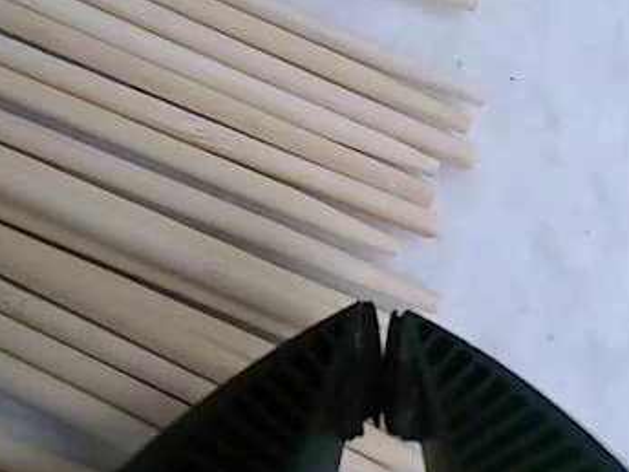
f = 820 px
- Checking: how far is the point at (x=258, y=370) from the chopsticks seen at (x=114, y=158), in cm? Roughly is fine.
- 8 cm
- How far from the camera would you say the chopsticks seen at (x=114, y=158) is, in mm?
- 190 mm
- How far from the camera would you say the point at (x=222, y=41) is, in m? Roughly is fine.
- 0.20 m
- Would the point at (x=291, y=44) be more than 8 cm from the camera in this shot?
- yes
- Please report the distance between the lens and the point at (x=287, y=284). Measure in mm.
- 185 mm
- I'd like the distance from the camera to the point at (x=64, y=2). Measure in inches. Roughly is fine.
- 8 in
